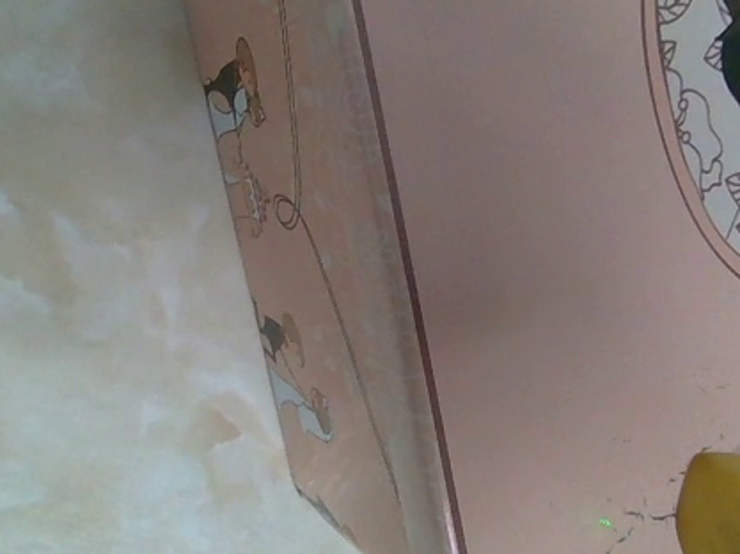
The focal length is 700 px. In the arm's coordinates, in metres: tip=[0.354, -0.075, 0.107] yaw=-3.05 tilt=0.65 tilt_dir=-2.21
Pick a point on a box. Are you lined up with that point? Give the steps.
Box: pixel (552, 64)
Going straight down, the gripper lands at: (163, 368)
Error right in the picture ≈ 0.044 m
Error up in the picture ≈ 0.063 m
Picture right, in the arm's axes = (cos(yaw), sin(yaw)) = (cos(-3.05), sin(-3.05)) = (-0.996, -0.091)
Picture up, in the arm's axes = (-sin(yaw), cos(yaw)) = (0.091, -0.996)
Move = error right * picture right + error up * picture up = 0.044 * (-0.996, -0.091) + 0.063 * (0.091, -0.996) = (-0.038, -0.067) m
New position = tip + move = (0.354, -0.075) + (-0.038, -0.067) = (0.316, -0.142) m
Distance to move = sqrt((-0.038)^2 + (-0.067)^2) = 0.077 m
Lined up (within 0.02 m)? 0.077 >= 0.02, so no
